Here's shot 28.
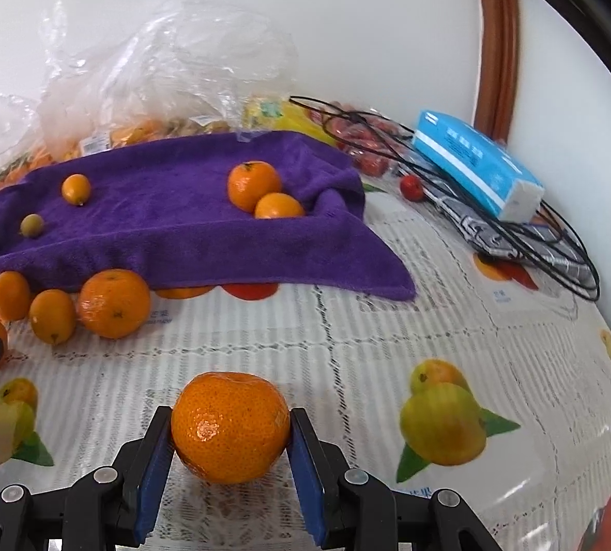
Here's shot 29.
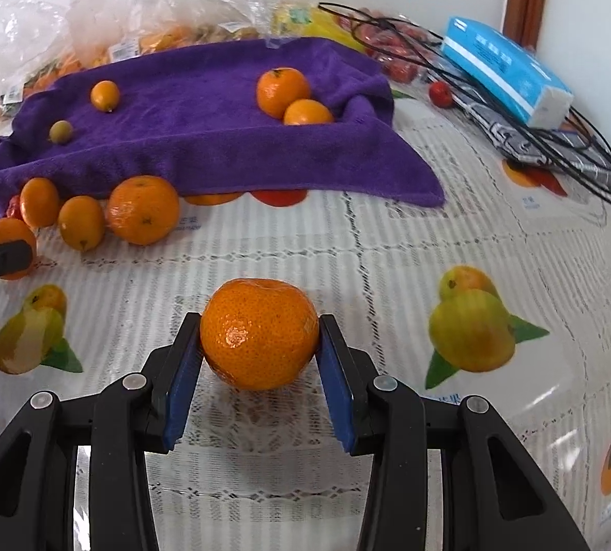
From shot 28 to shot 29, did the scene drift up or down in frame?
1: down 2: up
2: up
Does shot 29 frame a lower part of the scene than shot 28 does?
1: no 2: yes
2: yes
